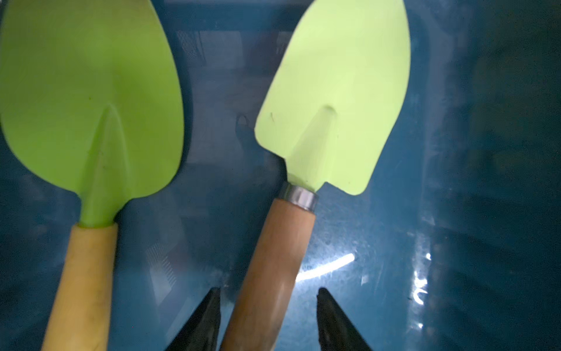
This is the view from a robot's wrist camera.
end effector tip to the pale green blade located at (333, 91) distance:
8.9 centimeters
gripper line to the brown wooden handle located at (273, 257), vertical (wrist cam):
up by 1.7 centimeters
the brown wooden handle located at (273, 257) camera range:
8.6 centimeters
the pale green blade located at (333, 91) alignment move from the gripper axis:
right by 2.9 centimeters, up by 7.8 centimeters
